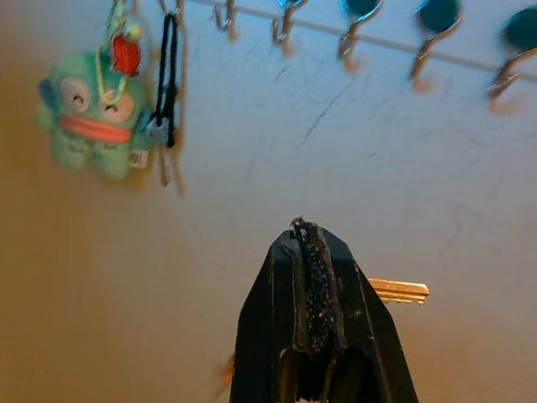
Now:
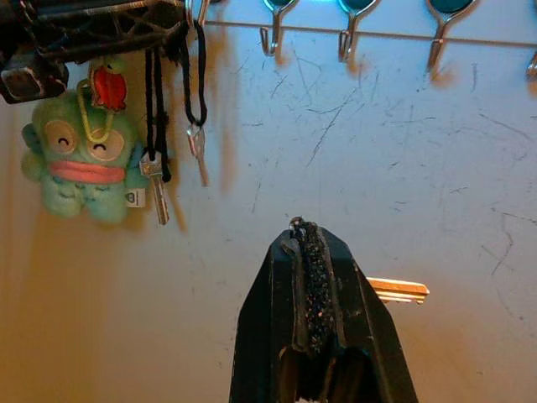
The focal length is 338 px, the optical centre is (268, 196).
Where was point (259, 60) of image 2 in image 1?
[267, 47]
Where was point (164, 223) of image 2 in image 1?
[164, 185]
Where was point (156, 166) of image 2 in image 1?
[162, 132]
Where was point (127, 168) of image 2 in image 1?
[134, 130]
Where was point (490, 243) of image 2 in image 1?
[442, 229]
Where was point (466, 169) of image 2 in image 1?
[432, 165]
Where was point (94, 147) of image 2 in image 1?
[106, 107]
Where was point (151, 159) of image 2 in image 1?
[158, 124]
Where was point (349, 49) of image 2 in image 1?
[347, 50]
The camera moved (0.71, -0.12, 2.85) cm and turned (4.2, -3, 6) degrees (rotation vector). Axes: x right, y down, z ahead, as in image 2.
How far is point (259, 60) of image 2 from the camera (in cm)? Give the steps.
In image 1: (267, 47)
Lens distortion: small
With the camera's turn undone = (267, 47) rotated by (-4.2, 3, -6) degrees = (271, 76)
Disparity in y = 76 − 60 = 16 px
Pixels from centre = 76 − 196 = -120 px
Depth = (focal length × move down − pixels from centre × move ahead) / disparity = (338 × (-0.12) − (-120) × 2.85) / 16 = (-40.56 − (-342)) / 16 = 301.44 / 16 = 18.8 cm
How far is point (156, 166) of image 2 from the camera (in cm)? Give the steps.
In image 1: (162, 132)
Lens distortion: small
With the camera's turn undone = (162, 132) rotated by (-4.2, 3, -6) degrees = (177, 168)
Disparity in x = 177 − 156 = 21 px
Pixels from centre = 177 − 268 = -91 px
Depth = (focal length × move right − pixels from centre × move ahead) / disparity = (338 × 0.71 − (-91) × 2.85) / 21 = (239.98 − (-259.35)) / 21 = 499.33 / 21 = 23.8 cm
